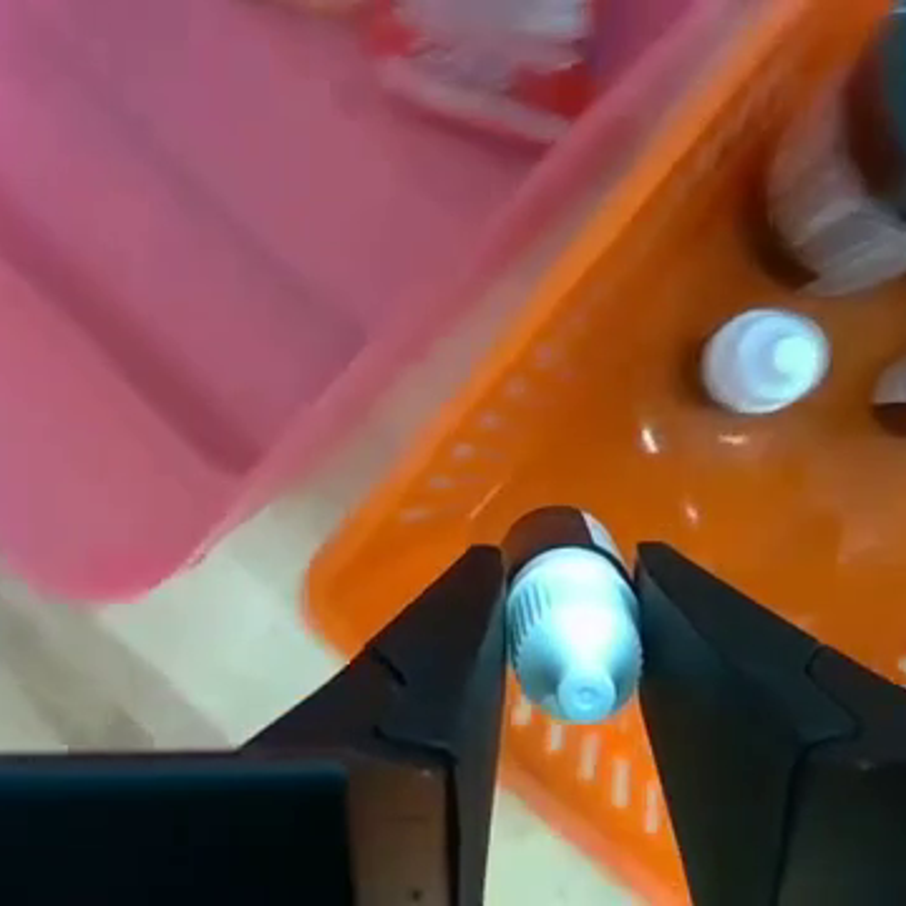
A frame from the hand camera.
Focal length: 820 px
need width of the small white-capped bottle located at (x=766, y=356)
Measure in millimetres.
21 mm
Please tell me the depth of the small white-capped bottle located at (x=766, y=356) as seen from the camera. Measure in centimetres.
13.3 cm
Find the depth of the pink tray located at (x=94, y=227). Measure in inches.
7.3 in
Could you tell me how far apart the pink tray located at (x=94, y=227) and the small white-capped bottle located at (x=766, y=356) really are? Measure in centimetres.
15.0 cm
